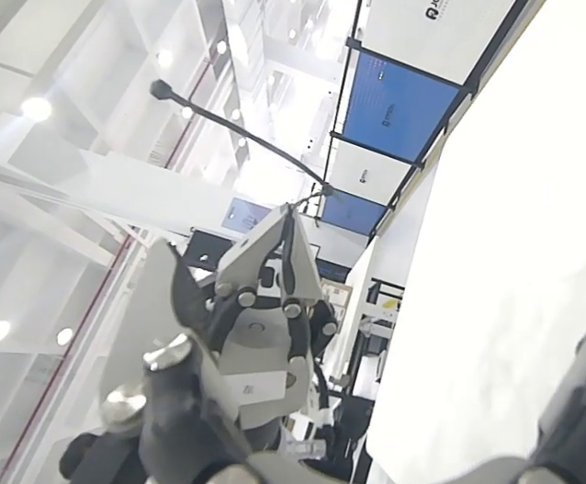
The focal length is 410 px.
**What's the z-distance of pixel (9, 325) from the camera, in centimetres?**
From the viewpoint of this photo, pixel (9, 325) is 499.3 centimetres away.

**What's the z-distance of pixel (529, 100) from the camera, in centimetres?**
From the viewpoint of this photo, pixel (529, 100) is 37.6 centimetres away.

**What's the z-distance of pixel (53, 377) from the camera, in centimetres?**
From the viewpoint of this photo, pixel (53, 377) is 558.1 centimetres away.

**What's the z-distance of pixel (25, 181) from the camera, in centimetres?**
From the viewpoint of this photo, pixel (25, 181) is 407.6 centimetres away.

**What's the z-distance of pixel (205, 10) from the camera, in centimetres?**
From the viewpoint of this photo, pixel (205, 10) is 529.9 centimetres away.

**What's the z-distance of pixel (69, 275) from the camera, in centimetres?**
From the viewpoint of this photo, pixel (69, 275) is 538.0 centimetres away.

